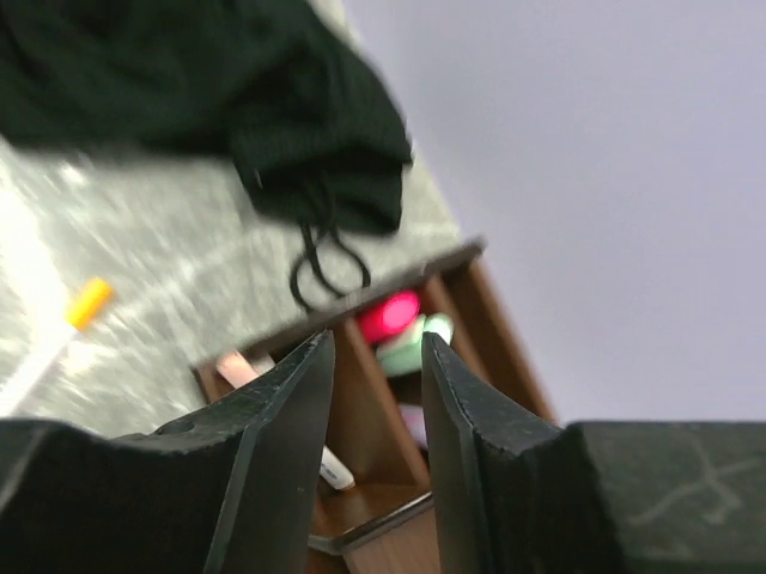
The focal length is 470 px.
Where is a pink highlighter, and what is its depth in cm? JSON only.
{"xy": [389, 317], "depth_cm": 23.6}
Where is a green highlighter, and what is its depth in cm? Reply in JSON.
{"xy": [397, 355], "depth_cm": 24.1}
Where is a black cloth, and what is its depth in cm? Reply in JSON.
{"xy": [245, 80], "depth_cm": 30.1}
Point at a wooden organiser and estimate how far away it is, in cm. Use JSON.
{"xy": [376, 525], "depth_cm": 22.4}
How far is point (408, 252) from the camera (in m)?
0.42
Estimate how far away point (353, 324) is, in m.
0.24
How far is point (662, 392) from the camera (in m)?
0.37
